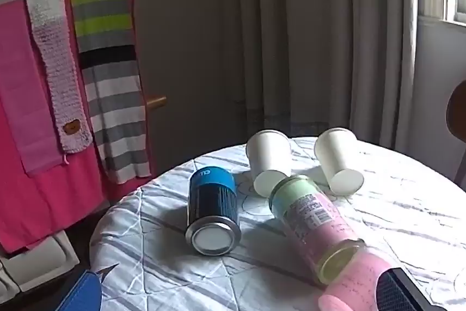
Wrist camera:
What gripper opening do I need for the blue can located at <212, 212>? about 5.9 cm
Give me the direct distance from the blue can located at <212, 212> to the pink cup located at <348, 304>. about 18.2 cm
